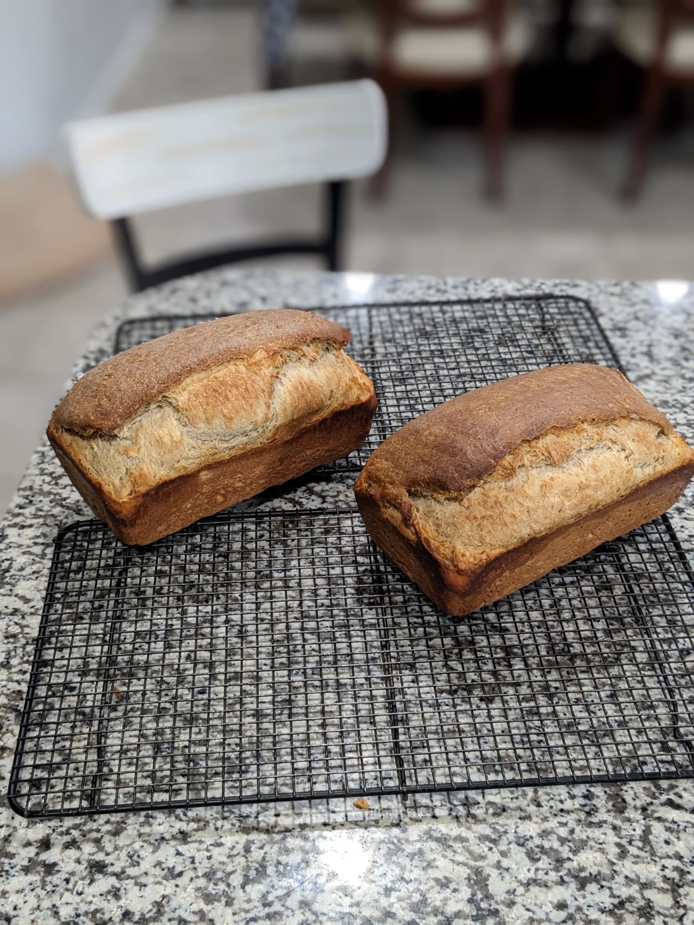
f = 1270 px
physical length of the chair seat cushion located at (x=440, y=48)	0.4 m
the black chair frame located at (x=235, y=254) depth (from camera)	2.0 m
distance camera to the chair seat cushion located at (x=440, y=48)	3.0 m
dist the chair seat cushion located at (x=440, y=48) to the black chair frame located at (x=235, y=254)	1.3 m
